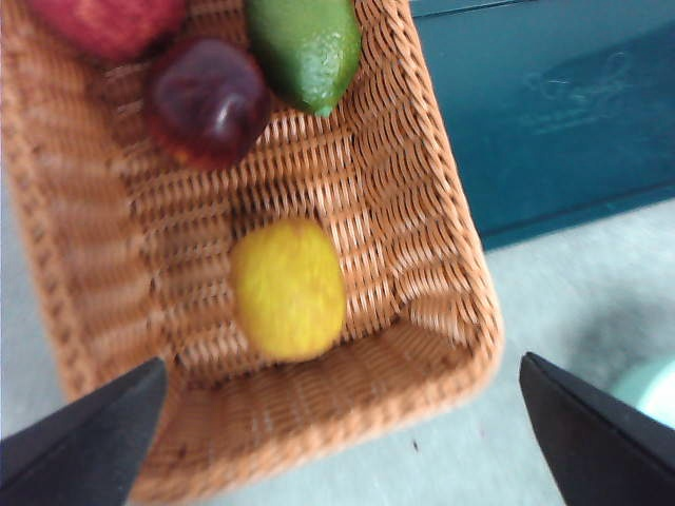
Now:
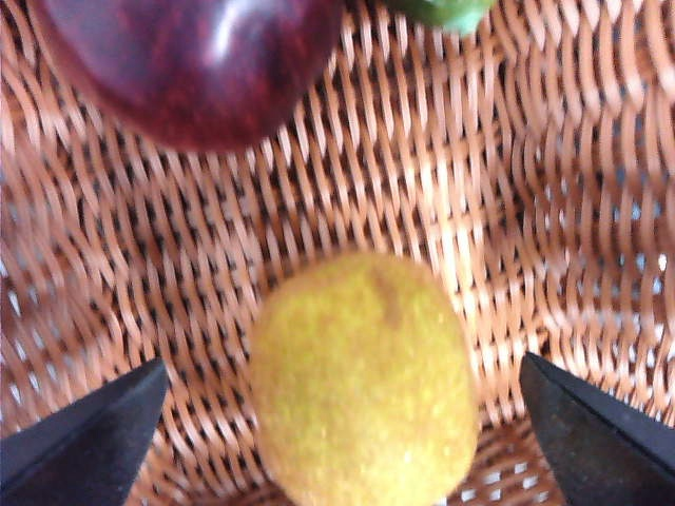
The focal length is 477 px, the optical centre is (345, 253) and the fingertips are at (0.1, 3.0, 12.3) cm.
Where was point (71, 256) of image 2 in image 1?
[126, 234]
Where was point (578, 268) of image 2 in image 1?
[400, 233]
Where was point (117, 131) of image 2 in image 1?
[155, 168]
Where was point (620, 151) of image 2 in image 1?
[409, 166]
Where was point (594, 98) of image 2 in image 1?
[395, 144]
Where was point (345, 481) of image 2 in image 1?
[280, 319]
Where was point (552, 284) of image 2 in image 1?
[390, 246]
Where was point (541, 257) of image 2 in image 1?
[383, 233]
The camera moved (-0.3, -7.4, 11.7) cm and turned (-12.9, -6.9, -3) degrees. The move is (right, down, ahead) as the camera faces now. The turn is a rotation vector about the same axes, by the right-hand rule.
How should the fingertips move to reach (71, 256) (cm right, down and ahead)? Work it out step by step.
In image 1: (126, 234)
Lens distortion: small
Without the rotation = (126, 234) rotated by (12.9, 6.9, 3) degrees = (190, 117)
Shift in y = 117 - 256 = -139 px
Pixels from centre = 117 - 253 = -136 px
Depth = (focal length · move down - pixels from centre · move ahead) / shift = (477 · (-7.4) - (-136) · 11.7) / (-139) = (-3529.8 - (-1591.2)) / (-139) = -1938.6 / (-139) = 13.9 cm
Right of the camera = (x - centre x) · depth / focal length = (71 - 345) · 13.9 / 477 = -8.0 cm
Down from the camera = (y - centre y) · depth / focal length = (256 - 253) · 13.9 / 477 = 0.1 cm
From the fingertips = (right, down, depth) - fingertips = (-8.0, 0.1, 13.9) - (0.1, 3.0, 12.3) = (-8.1, -2.9, 1.6) cm
If I closed now, would that point be between the fingertips? no
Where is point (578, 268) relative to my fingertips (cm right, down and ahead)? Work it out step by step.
In image 1: (400, 233)
Lens distortion: small
Without the rotation = (400, 233) rotated by (12.9, 6.9, 3) degrees = (467, 125)
Shift in y = 125 - 268 = -143 px
Pixels from centre = 125 - 253 = -128 px
Depth = (focal length · move down - pixels from centre · move ahead) / shift = (477 · (-7.4) - (-128) · 11.7) / (-143) = (-3529.8 - (-1497.6)) / (-143) = -2032.2 / (-143) = 14.2 cm
Right of the camera = (x - centre x) · depth / focal length = (578 - 345) · 14.2 / 477 = 6.9 cm
Down from the camera = (y - centre y) · depth / focal length = (268 - 253) · 14.2 / 477 = 0.4 cm
From the fingertips = (right, down, depth) - fingertips = (6.9, 0.4, 14.2) - (0.1, 3.0, 12.3) = (6.8, -2.6, 1.9) cm
If I closed now, would that point be between the fingertips? no
